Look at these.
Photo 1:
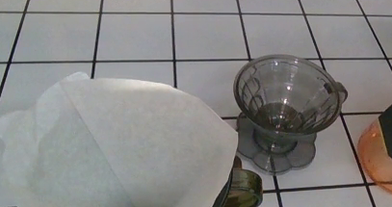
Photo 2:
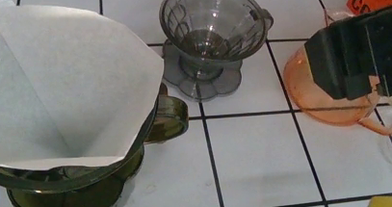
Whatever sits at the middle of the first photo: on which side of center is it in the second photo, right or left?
left
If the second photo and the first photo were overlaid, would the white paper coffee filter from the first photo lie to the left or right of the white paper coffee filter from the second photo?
right
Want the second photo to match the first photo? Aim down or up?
up
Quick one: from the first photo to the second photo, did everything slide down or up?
up
